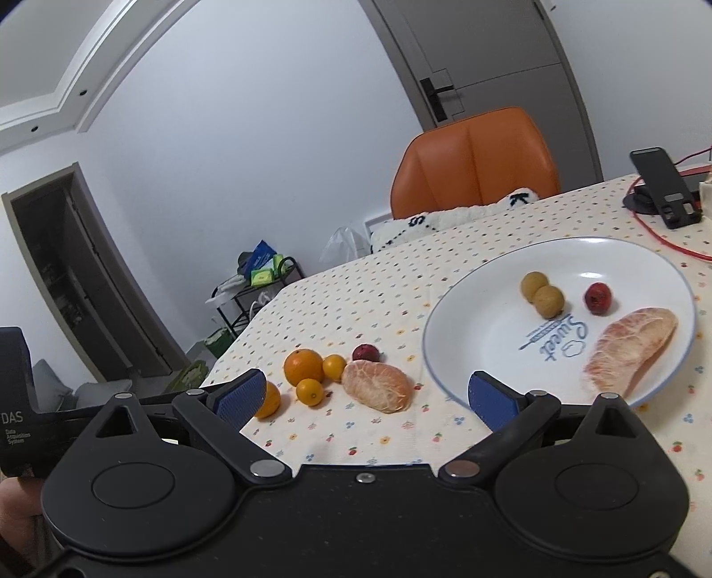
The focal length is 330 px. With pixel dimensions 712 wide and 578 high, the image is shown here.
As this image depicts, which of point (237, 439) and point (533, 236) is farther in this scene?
point (533, 236)

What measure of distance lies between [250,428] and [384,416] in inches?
5.67

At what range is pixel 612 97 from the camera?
0.94 metres

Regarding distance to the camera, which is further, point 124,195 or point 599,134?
point 124,195

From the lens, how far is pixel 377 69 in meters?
1.42

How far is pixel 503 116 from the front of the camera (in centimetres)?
68.0

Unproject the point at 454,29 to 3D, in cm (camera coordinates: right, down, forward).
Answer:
(43.7, -131.8, 122.5)

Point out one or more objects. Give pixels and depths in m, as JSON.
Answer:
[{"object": "peeled segment", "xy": [377, 385], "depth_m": 0.258}, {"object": "plate", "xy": [471, 328], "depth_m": 0.267}]

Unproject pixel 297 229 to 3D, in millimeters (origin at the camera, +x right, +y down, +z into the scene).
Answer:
(-423, -391, 1970)

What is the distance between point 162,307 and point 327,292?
2.57m

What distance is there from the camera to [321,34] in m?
1.36

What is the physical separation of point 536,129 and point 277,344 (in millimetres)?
689

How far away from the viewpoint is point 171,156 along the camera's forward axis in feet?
6.10

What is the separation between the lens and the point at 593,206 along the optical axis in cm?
37.1

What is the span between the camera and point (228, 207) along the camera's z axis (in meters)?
1.98

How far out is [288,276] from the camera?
195.4cm

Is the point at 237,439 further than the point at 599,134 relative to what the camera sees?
No

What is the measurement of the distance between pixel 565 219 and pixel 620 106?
117.2cm
